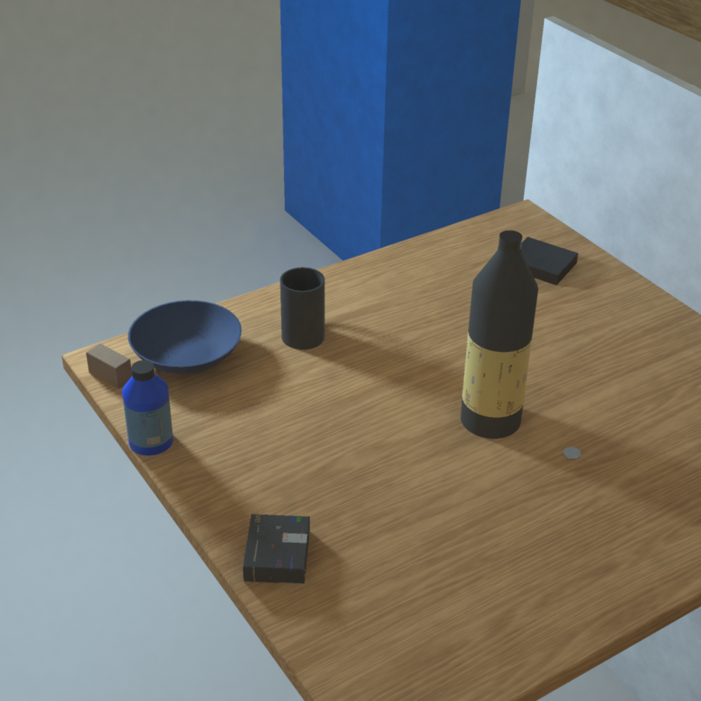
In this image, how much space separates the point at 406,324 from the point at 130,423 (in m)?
0.506

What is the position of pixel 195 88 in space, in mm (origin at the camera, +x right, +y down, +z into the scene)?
(-624, -1057, 4802)

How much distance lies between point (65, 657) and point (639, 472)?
4.671 feet

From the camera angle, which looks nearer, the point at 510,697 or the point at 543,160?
the point at 510,697

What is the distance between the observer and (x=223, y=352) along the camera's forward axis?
6.014ft

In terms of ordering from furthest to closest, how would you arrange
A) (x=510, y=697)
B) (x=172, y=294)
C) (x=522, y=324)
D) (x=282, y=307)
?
1. (x=172, y=294)
2. (x=282, y=307)
3. (x=522, y=324)
4. (x=510, y=697)

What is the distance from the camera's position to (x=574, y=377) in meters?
1.815

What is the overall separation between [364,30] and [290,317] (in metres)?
1.637

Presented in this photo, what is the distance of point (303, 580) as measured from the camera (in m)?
1.470

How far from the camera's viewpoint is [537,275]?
6.647 ft

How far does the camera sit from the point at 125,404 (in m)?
1.620

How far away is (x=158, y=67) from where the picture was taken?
4.961m

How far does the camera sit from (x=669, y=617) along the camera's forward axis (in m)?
1.458

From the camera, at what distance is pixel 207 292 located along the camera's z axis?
363.7 cm

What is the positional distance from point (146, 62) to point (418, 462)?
3740 millimetres

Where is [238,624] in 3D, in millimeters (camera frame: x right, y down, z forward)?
(-245, 601, 2607)

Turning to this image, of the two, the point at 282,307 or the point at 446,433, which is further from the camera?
the point at 282,307
